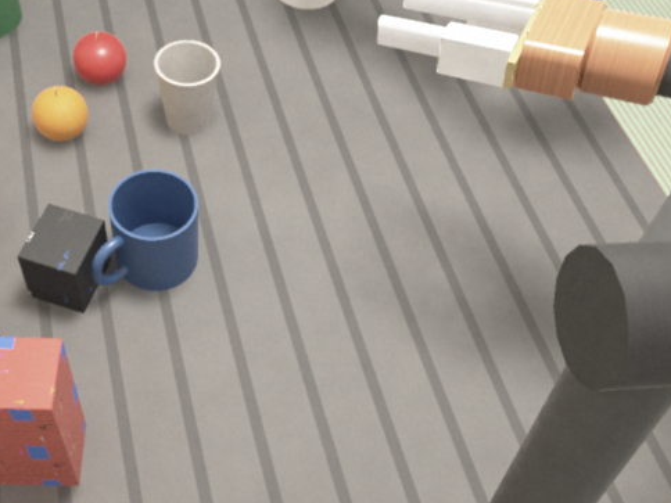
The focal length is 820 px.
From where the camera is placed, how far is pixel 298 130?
36.74 inches

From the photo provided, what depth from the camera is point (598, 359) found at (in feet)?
1.01

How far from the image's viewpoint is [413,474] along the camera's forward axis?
28.44 inches

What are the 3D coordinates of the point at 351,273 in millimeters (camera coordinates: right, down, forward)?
(15, 22, 832)

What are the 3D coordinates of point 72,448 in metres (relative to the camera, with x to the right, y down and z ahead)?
(-0.208, 0.157, 0.632)

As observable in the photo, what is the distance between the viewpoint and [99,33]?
0.90 meters

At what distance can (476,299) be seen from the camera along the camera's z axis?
2.742 feet

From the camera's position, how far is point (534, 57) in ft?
1.90

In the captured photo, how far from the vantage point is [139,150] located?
88.6 cm

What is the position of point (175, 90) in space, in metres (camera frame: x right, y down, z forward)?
(-0.166, -0.167, 0.841)

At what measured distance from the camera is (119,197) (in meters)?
0.76

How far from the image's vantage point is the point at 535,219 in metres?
0.91
